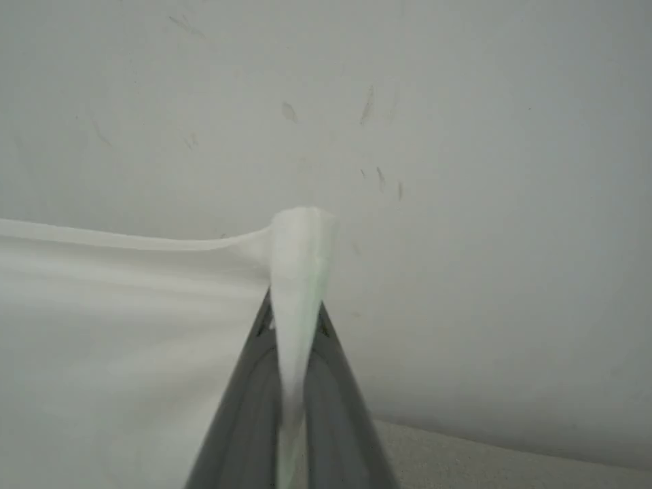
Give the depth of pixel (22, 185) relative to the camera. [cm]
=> 35.3 centimetres
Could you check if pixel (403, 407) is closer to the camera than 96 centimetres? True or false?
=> true
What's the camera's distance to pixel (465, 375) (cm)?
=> 40.0 centimetres
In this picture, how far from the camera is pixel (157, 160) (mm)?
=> 312 millimetres
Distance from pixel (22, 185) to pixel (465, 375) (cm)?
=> 56.5 centimetres
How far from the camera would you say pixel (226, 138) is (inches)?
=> 11.7 inches
